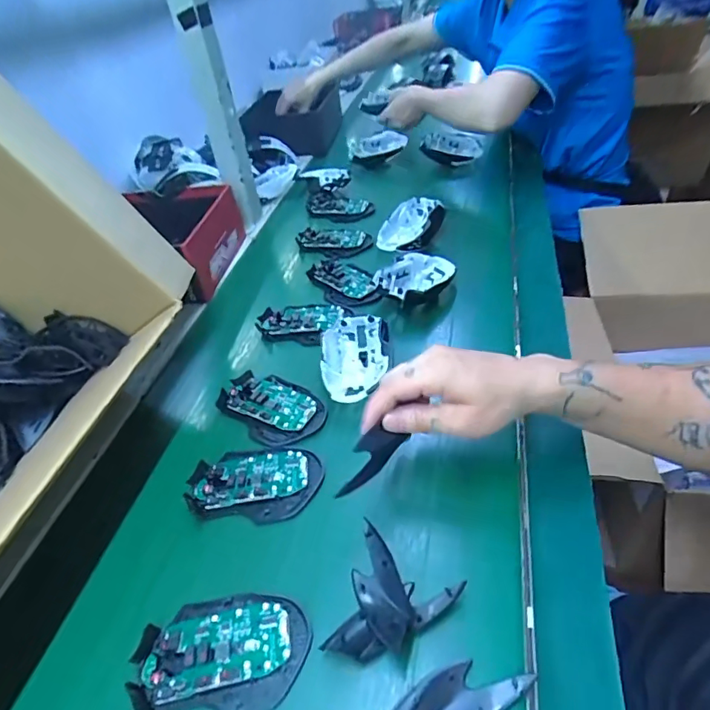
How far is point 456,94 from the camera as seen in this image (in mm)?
774

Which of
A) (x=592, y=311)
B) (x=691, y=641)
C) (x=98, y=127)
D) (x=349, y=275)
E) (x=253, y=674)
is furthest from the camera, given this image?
(x=98, y=127)

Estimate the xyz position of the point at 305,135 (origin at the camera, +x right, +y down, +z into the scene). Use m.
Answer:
(-0.102, -0.457, 1.002)

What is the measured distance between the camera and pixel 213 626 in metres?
0.338

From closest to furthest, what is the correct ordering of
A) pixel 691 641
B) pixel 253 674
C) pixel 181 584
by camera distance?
pixel 253 674 < pixel 691 641 < pixel 181 584

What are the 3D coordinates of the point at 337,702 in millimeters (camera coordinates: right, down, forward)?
(-11, 219, 304)

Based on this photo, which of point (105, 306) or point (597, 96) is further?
point (597, 96)

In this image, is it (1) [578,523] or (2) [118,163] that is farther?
(2) [118,163]

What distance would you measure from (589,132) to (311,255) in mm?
559

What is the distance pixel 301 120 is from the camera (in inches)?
38.47

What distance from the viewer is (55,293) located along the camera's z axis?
0.480m

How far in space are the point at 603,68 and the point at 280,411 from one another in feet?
2.630

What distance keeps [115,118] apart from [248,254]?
37.4cm

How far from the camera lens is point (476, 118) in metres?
0.836

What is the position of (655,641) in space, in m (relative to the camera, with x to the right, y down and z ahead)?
(0.233, 0.222, 0.373)

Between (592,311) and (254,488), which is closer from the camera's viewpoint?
(254,488)

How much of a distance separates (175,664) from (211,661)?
24 mm

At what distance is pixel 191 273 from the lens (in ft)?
2.005

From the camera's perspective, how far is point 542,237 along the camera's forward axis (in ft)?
2.076

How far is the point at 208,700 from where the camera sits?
31.0 cm

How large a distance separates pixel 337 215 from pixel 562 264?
0.508 meters

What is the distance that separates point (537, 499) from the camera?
1.282 ft

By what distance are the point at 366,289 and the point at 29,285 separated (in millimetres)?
365
